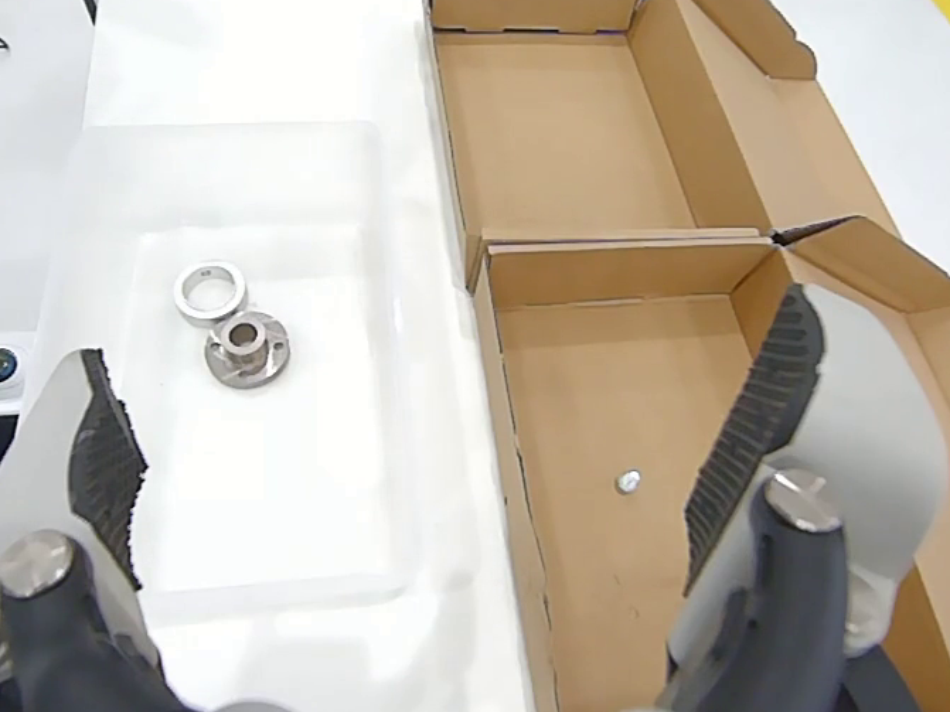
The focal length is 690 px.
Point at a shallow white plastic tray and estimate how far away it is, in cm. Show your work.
Pixel: (275, 494)
Edges: (192, 126), (239, 610)
Span in the image = sqrt((239 - 192)^2 + (610 - 126)^2) = 486 px
Actual span: about 30.5 cm
Distance from the camera = focal length * actual span / span in the image = 690 * 30.5 / 486 = 43.3 cm
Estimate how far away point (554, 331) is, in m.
0.500
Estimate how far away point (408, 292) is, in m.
0.509
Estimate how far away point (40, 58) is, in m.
1.607
